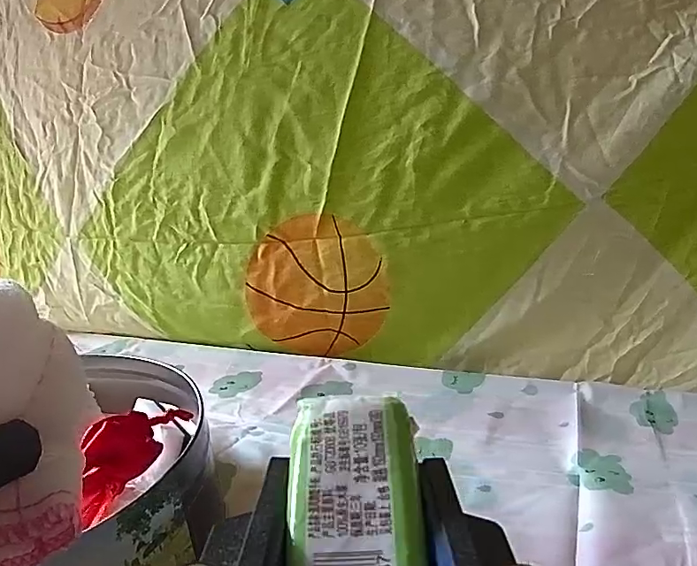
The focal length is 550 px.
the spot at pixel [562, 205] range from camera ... 43 cm.
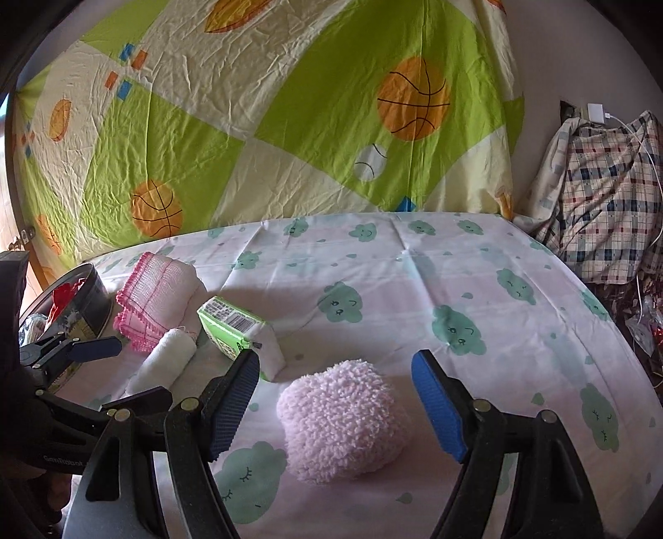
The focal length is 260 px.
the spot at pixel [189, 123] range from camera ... 34 cm.
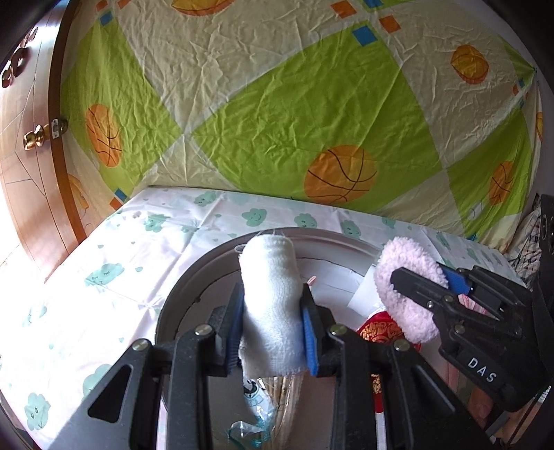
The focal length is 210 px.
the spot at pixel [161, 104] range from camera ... 31 cm.
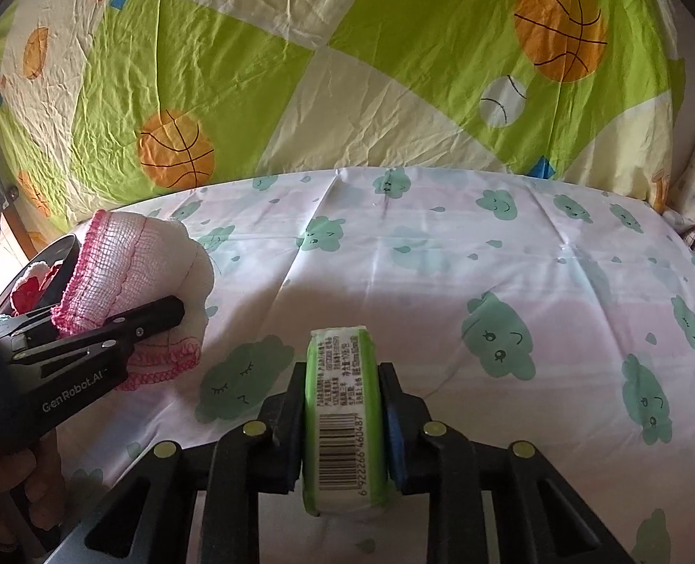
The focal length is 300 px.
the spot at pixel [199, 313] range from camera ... 17 cm.
